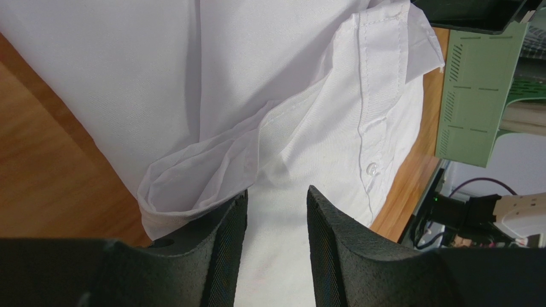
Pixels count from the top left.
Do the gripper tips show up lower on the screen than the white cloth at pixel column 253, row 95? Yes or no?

yes

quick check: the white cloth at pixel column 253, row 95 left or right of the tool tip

left

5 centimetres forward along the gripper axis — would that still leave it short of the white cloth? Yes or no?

no

